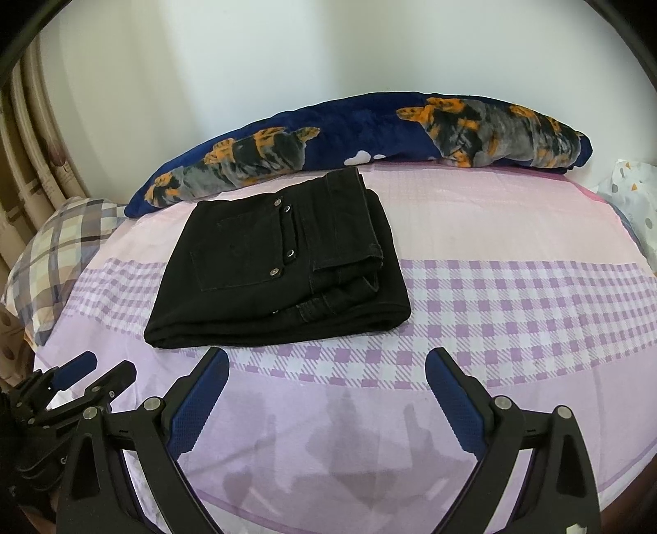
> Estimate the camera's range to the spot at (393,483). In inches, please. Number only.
4.9
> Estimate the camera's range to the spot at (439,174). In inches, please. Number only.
14.7
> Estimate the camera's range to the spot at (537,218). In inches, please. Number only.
10.7
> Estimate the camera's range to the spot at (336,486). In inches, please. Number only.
5.2
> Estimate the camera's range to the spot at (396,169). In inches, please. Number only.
15.9
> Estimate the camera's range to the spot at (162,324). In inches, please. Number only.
8.5
